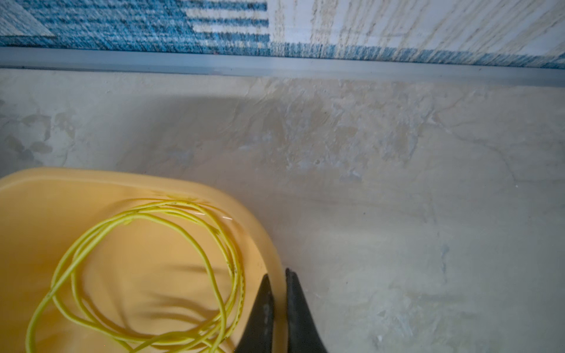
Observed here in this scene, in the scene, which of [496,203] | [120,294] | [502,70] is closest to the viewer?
[120,294]

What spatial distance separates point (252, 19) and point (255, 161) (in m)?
0.112

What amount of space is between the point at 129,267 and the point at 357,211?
16.5 cm

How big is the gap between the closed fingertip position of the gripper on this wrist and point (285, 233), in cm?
5.8

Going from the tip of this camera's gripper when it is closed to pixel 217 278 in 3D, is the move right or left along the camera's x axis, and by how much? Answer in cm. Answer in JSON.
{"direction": "left", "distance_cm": 3.9}

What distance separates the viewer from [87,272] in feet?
0.432

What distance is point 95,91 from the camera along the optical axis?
174mm

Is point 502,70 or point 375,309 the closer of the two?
point 375,309

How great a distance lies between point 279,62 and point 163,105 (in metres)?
0.111

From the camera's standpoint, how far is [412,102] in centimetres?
16.9

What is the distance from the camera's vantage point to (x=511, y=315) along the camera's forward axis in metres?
0.142

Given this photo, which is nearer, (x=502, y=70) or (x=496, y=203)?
(x=496, y=203)

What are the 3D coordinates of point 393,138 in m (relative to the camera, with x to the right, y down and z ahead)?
(0.094, -0.027, 0.163)

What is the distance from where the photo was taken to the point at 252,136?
6.42 inches

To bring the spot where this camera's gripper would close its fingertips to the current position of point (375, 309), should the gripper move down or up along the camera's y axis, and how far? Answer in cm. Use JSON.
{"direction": "down", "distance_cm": 4.1}

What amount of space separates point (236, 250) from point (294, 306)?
0.218ft

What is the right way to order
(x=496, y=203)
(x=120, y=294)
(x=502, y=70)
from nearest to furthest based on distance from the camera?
(x=120, y=294)
(x=496, y=203)
(x=502, y=70)

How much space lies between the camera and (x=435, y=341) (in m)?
0.140

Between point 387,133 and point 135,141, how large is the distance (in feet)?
0.682

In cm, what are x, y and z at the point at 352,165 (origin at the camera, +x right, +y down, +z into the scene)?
(5.8, -0.7, 15.9)

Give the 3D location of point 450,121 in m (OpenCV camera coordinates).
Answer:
(0.143, -0.041, 0.166)

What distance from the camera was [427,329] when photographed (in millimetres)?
141

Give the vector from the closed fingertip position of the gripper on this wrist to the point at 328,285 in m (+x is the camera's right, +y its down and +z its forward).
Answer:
(0.037, 0.026, 0.052)

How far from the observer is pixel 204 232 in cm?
13.1

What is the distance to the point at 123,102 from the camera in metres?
0.171

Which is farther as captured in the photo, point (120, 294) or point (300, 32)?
point (300, 32)

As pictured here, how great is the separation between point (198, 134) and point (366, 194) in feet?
0.469
